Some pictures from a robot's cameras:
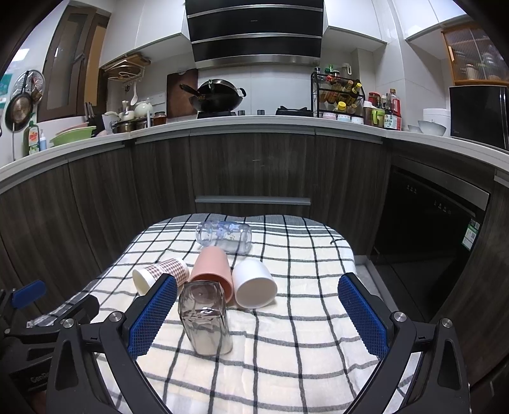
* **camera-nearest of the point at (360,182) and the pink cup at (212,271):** the pink cup at (212,271)
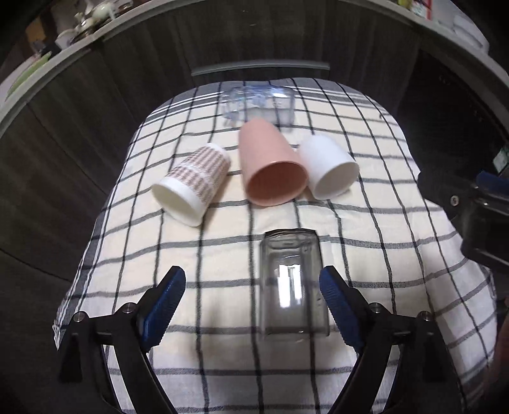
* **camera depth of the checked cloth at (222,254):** 22.0cm
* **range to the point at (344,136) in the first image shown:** 77.9cm
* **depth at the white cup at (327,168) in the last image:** 19.1cm
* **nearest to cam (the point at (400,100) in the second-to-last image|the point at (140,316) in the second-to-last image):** the point at (140,316) in the second-to-last image
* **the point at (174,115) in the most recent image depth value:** 36.8cm
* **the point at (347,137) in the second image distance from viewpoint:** 29.4cm
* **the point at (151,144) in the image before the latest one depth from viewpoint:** 86.4cm
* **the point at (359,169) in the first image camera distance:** 83.6cm
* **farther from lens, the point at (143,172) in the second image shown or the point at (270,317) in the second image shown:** the point at (143,172) in the second image shown
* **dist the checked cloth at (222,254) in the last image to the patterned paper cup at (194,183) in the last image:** 8.6cm
